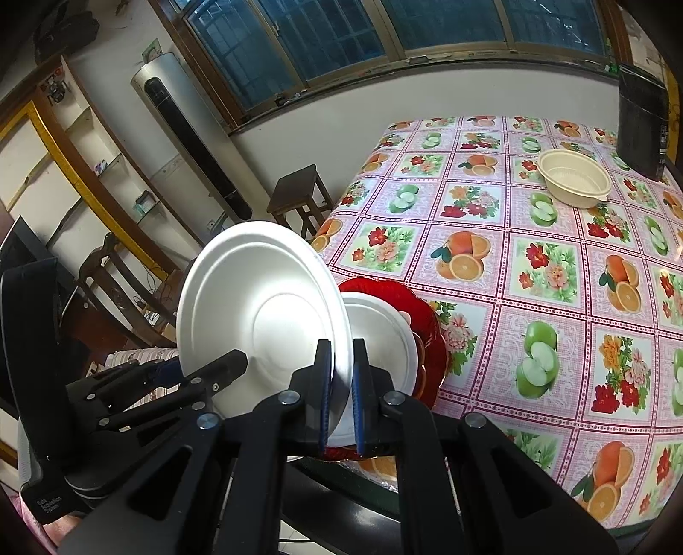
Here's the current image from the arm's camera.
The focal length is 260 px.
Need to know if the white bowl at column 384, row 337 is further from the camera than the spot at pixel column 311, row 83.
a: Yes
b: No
b: No
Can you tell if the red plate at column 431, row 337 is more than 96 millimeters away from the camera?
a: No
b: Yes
b: Yes
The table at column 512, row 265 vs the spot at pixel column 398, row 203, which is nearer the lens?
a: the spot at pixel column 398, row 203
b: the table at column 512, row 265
b: the table at column 512, row 265
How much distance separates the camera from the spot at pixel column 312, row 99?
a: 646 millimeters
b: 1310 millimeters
b: 1310 millimeters
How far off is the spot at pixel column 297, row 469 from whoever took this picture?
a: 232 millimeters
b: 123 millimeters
a: 232 millimeters
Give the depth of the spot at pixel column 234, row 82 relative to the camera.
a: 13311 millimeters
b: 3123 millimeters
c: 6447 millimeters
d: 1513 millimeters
d: 1513 millimeters
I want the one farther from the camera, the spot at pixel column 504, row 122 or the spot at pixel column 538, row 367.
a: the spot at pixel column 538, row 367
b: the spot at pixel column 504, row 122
b: the spot at pixel column 504, row 122
